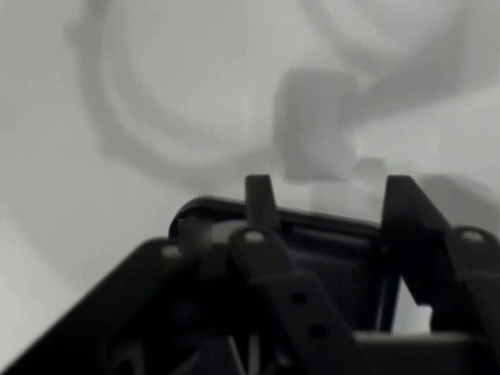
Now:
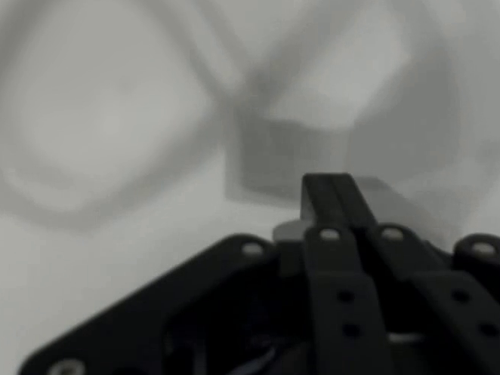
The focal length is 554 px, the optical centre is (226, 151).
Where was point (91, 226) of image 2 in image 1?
hidden
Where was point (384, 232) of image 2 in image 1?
on the gripper
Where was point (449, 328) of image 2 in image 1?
on the gripper
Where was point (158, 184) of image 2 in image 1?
hidden
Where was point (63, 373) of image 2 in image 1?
on the gripper
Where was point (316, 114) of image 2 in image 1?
hidden
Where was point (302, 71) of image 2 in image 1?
hidden
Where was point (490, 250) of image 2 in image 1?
on the gripper
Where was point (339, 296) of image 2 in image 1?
on the gripper
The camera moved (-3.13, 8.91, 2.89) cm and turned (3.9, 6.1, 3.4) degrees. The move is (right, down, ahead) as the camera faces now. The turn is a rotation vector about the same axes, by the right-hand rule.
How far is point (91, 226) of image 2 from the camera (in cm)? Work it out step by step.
Same point in image 1: hidden, so can't triangulate
Depth by eye ≈ 20.0 cm
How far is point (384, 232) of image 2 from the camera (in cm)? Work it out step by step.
Same point in image 1: it moves with the camera, so can't triangulate
Depth by eye ≈ 12.9 cm
